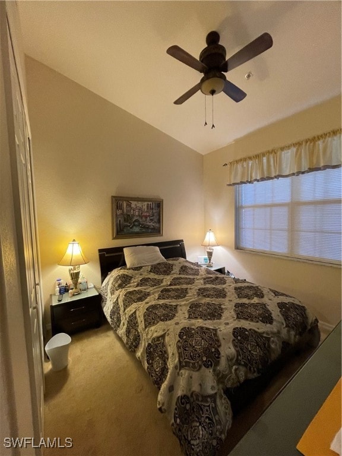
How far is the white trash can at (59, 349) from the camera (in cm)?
176.2
